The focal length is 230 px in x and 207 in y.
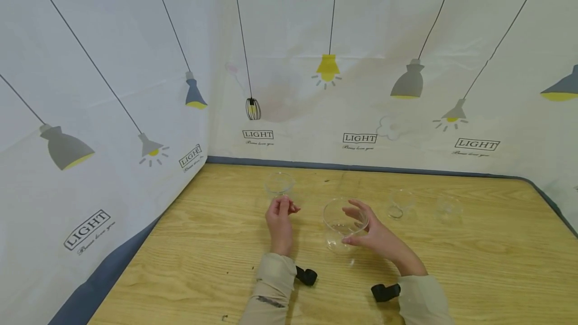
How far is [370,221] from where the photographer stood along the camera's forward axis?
1.458ft

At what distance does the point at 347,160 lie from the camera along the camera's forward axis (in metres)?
0.687

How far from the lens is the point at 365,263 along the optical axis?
0.494 meters

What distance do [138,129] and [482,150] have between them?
0.851m

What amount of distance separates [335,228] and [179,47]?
1.908 feet

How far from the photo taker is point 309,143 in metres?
0.669

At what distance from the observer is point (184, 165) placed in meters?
0.645

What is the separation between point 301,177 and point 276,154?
11.3 cm

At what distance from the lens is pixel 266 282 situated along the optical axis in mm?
420

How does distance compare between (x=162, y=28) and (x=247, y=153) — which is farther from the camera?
(x=247, y=153)

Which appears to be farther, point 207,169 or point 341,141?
point 207,169

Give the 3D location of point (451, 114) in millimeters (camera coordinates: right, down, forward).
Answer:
(397, -130, 550)

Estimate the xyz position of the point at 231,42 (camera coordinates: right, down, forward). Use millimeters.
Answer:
(-127, -298, 504)

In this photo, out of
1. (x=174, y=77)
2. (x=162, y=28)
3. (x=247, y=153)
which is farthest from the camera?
(x=247, y=153)

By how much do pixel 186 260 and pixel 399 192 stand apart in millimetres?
531

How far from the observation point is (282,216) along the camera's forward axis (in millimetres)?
488

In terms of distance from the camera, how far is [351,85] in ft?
1.747

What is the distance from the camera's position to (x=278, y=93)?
0.572m

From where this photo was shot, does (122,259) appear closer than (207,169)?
Yes

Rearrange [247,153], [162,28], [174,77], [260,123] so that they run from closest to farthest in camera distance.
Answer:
[162,28] → [174,77] → [260,123] → [247,153]

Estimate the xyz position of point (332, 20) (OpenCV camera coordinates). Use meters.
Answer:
(0.088, -0.316, 0.451)

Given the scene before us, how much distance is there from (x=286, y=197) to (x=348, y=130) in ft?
0.902

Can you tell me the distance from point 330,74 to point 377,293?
503mm
